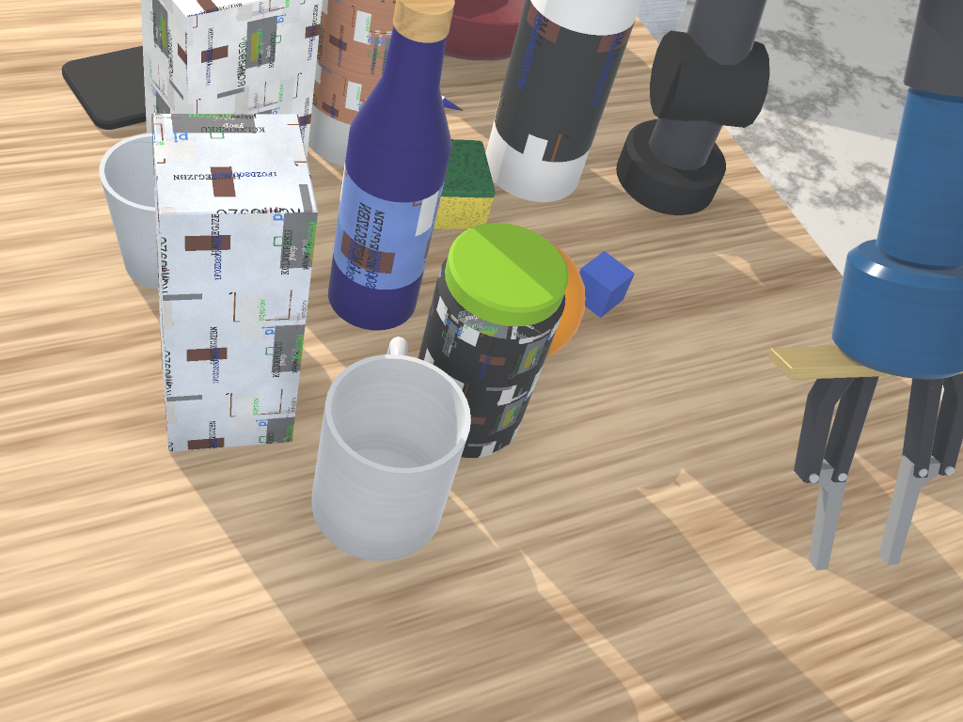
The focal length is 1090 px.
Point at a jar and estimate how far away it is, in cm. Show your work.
Pixel: (495, 325)
Opposite edges: (428, 317), (543, 361)
Size in the image = sqrt((543 - 428)^2 + (361 - 317)^2) = 123 px
True size ≈ 6.8 cm
Depth = focal length * true size / size in the image = 1090 * 6.8 / 123 = 60.3 cm
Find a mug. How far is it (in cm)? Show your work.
Pixel: (392, 431)
Opposite edges: (351, 555), (415, 358)
Size in the image = sqrt((415 - 351)^2 + (555 - 358)^2) = 207 px
True size ≈ 11.6 cm
Depth = focal length * true size / size in the image = 1090 * 11.6 / 207 = 61.1 cm
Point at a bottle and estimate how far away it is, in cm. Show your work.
Pixel: (394, 175)
Opposite edges: (346, 156), (446, 169)
Size in the image = sqrt((446 - 346)^2 + (169 - 156)^2) = 101 px
True size ≈ 5.8 cm
Depth = focal length * true size / size in the image = 1090 * 5.8 / 101 = 62.6 cm
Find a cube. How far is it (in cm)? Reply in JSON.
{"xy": [605, 283], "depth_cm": 75.2}
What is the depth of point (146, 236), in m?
0.661
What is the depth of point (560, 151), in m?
0.797
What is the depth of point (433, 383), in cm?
59.9
